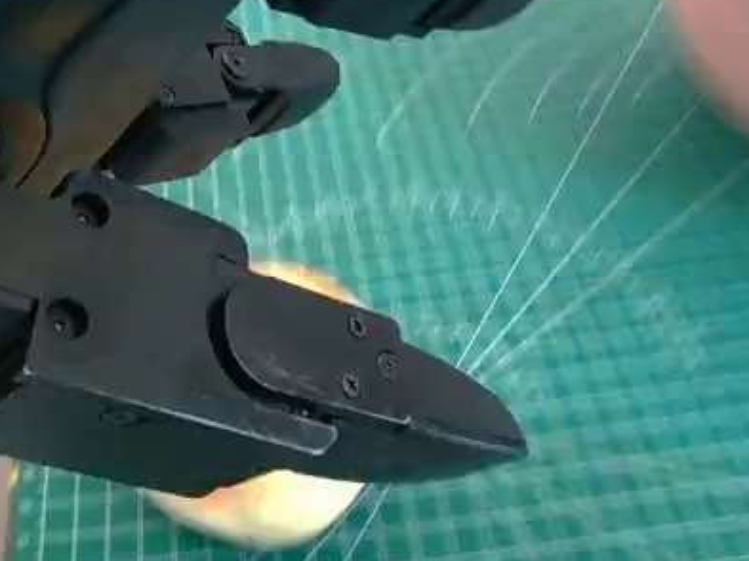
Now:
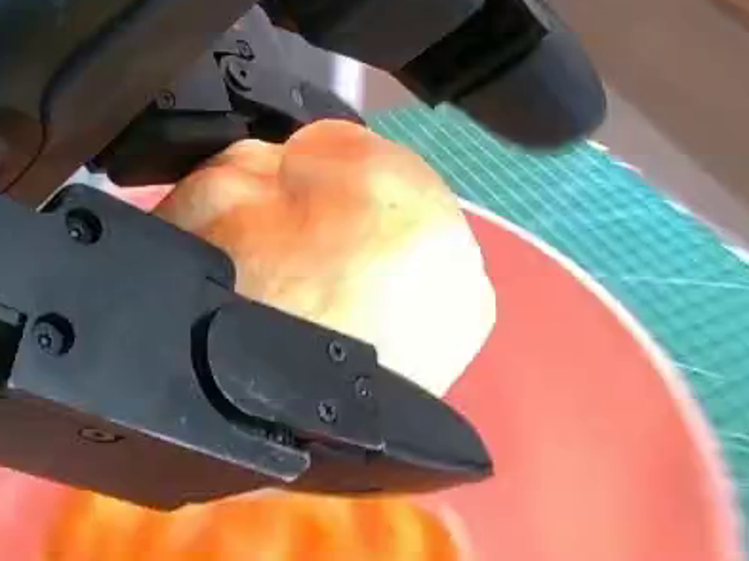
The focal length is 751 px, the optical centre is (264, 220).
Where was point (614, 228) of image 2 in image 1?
out of view
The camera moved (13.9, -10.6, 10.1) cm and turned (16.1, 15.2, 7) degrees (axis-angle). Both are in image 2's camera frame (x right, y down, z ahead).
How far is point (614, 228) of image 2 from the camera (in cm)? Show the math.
Match in image 1: out of view, so can't triangulate
Depth ≈ 36.8 cm
